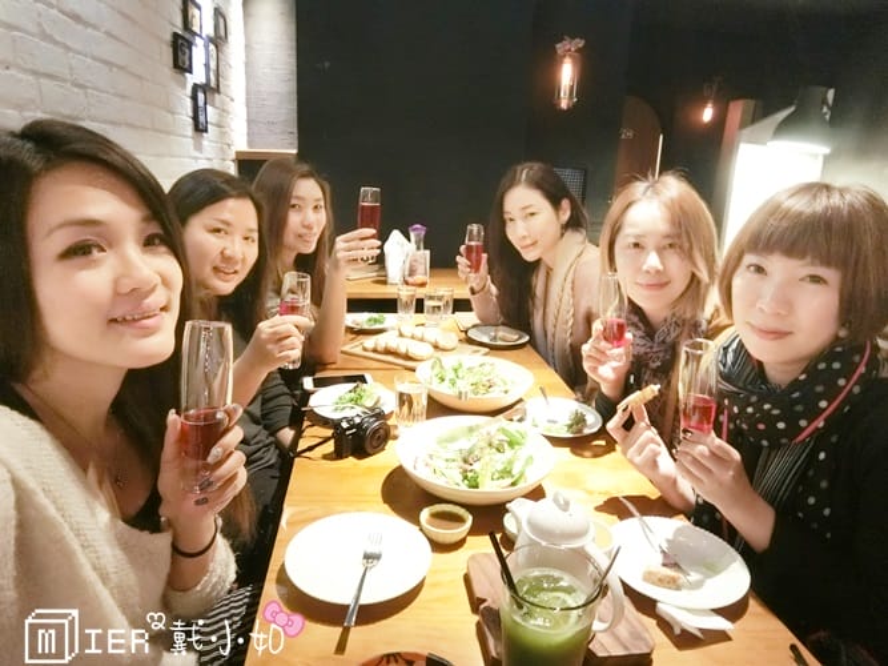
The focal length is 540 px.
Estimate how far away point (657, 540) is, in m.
0.79
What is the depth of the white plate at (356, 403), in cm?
121.0
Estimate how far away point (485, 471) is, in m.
0.91
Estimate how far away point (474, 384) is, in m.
1.25
